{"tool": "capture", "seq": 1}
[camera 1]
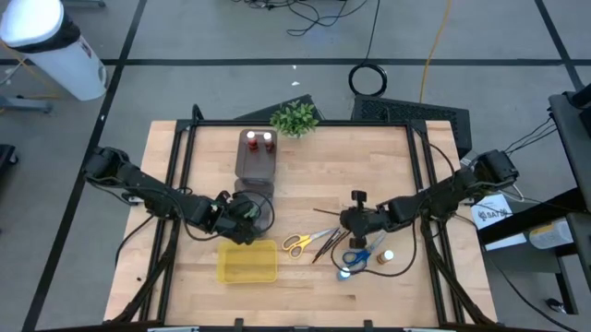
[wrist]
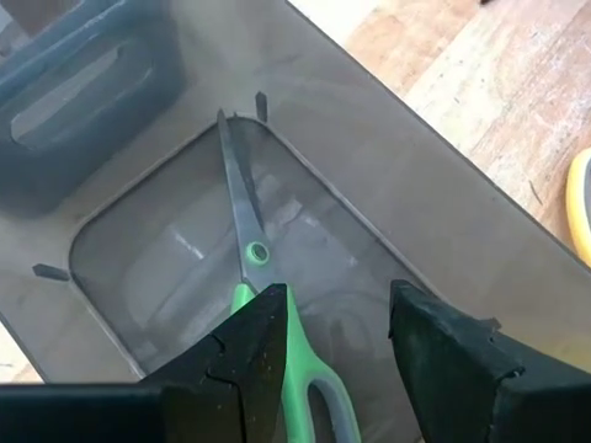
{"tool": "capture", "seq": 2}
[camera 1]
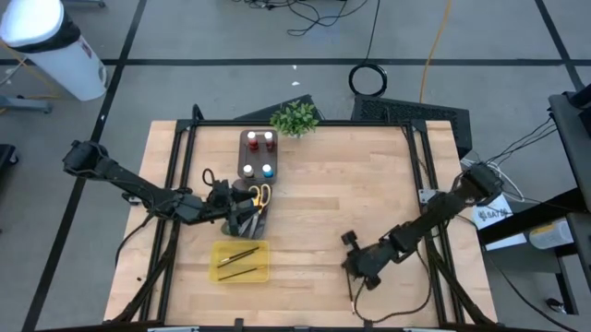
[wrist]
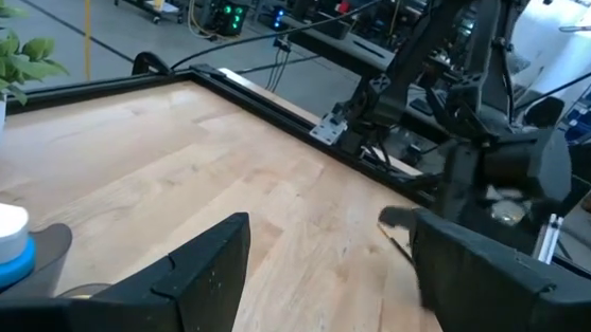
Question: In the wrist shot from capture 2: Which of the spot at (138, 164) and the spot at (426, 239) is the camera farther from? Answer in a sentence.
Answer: The spot at (138, 164) sits farther back.

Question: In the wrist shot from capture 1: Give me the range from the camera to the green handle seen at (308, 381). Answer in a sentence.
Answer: The green handle seen at (308, 381) sits about 153 mm away.

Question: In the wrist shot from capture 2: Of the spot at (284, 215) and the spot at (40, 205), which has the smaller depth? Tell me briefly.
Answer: The spot at (40, 205), I think.

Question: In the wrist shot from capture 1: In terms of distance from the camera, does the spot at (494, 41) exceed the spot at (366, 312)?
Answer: Yes.

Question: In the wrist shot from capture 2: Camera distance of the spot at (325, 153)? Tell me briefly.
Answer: Somewhere near 682 mm.

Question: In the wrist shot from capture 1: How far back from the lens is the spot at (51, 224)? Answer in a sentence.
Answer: The depth is 191 mm.

